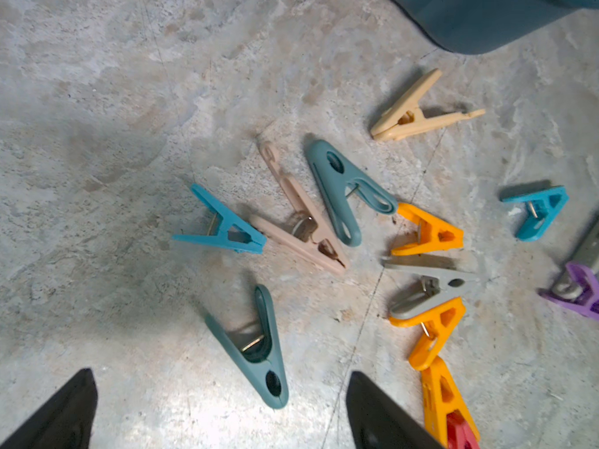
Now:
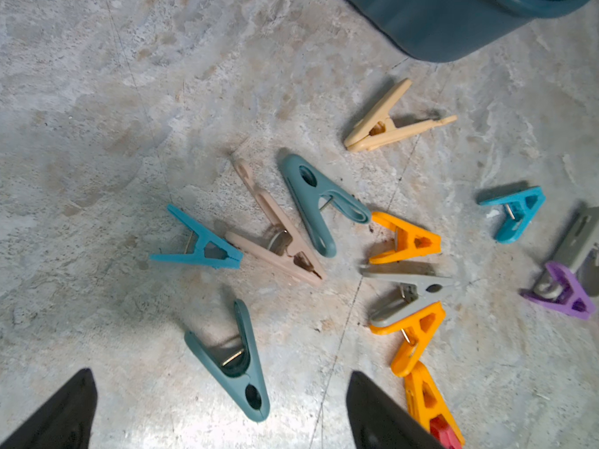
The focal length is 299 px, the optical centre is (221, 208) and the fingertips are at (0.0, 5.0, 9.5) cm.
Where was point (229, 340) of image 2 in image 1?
[248, 326]
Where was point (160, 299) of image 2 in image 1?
[180, 281]
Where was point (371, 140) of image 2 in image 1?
[399, 129]
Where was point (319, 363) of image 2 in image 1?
[338, 353]
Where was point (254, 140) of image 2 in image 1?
[280, 124]
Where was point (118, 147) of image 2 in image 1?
[142, 123]
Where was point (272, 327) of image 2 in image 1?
[292, 314]
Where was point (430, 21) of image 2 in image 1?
[463, 10]
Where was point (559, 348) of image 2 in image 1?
[574, 350]
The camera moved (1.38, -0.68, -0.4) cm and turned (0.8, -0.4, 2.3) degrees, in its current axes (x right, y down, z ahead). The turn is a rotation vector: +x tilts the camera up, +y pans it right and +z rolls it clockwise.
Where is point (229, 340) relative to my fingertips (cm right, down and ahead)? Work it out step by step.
Match in image 1: (248, 326)
Lens distortion: small
Corrected for the turn = (248, 326) rotated by (-0.8, 0.4, -2.3) degrees = (255, 330)
Parallax in x = 255 - 229 = 26 px
Pixels from centre = 255 - 221 = 34 px
Depth = (focal length · move right - pixels from centre · move ahead) / parallax = (299 · 1.38 - 34 · (-0.4)) / 26 = (412.62 - (-13.6)) / 26 = 426.22 / 26 = 16.4 cm
Right of the camera ≈ 0.4 cm
Down from the camera ≈ 6.8 cm
Offset = (right, down, depth) - fingertips = (0.4, 6.8, 16.4) - (0.0, 5.0, 9.5) = (0.4, 1.8, 6.9) cm
Between the fingers? no
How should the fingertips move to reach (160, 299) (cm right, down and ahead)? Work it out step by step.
Match in image 1: (180, 281)
Lens distortion: small
Corrected for the turn = (180, 281) rotated by (-0.8, 0.4, -2.3) degrees = (185, 287)
Parallax in x = 185 - 160 = 25 px
Pixels from centre = 185 - 221 = -36 px
Depth = (focal length · move right - pixels from centre · move ahead) / parallax = (299 · 1.38 - (-36) · (-0.4)) / 25 = (412.62 - 14.4) / 25 = 398.22 / 25 = 15.9 cm
Right of the camera ≈ -3.2 cm
Down from the camera ≈ 4.6 cm
Offset = (right, down, depth) - fingertips = (-3.2, 4.6, 15.9) - (0.0, 5.0, 9.5) = (-3.2, -0.4, 6.4) cm
Between the fingers? no
